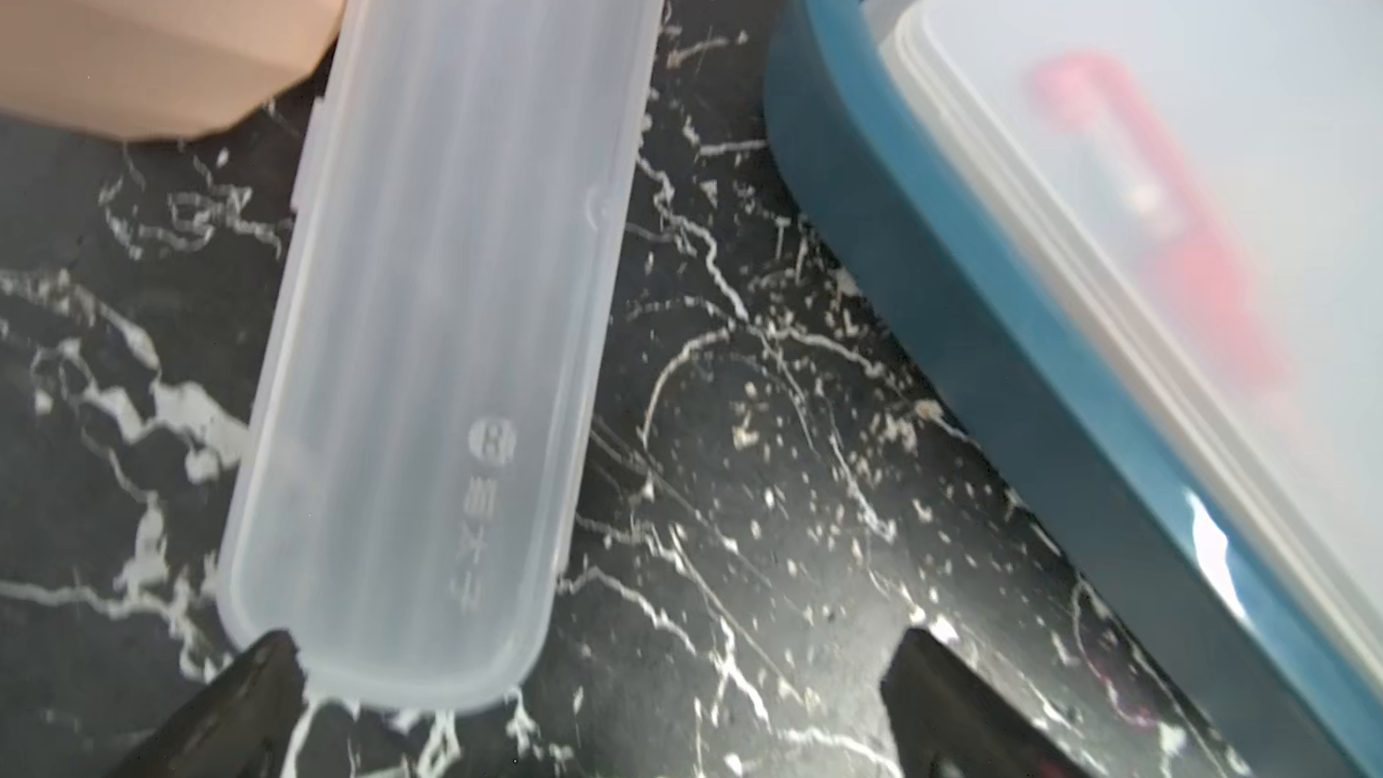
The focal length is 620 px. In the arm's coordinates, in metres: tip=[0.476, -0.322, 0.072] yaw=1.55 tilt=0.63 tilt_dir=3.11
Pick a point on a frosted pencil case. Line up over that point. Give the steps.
Frosted pencil case: at (462, 231)
Spot straight below the gripper: (599, 575)
Offset right in the image ≈ -0.034 m
Offset up in the image ≈ 0.078 m
Image right, in the arm's axes = (cos(yaw), sin(yaw)) = (cos(1.55), sin(1.55)) = (0.021, 1.000)
Image up, in the arm's axes = (-sin(yaw), cos(yaw)) = (-1.000, 0.021)
Move = offset right · image right + offset up · image up = -0.034 · (0.021, 1.000) + 0.078 · (-1.000, 0.021) = (-0.079, -0.032) m
Target = tip + move = (0.476, -0.322) + (-0.079, -0.032) = (0.397, -0.354) m
Distance to move = √((-0.079)² + (-0.032)²) = 0.085 m
Already lined up (within 0.02 m)? 0.085 ≥ 0.02, so no
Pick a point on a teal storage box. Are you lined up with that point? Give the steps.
Teal storage box: at (867, 155)
Spot straight below the gripper: (599, 575)
Offset right in the image ≈ 0.039 m
Offset up in the image ≈ 0.070 m
Image right, in the arm's axes = (cos(yaw), sin(yaw)) = (cos(1.55), sin(1.55)) = (0.021, 1.000)
Image up, in the arm's axes = (-sin(yaw), cos(yaw)) = (-1.000, 0.021)
Move = offset right · image right + offset up · image up = 0.039 · (0.021, 1.000) + 0.070 · (-1.000, 0.021) = (-0.069, 0.040) m
Target = tip + move = (0.476, -0.322) + (-0.069, 0.040) = (0.407, -0.282) m
Distance to move = √((-0.069)² + 0.040²) = 0.080 m
Lined up (within 0.02 m)? 0.080 ≥ 0.02, so no
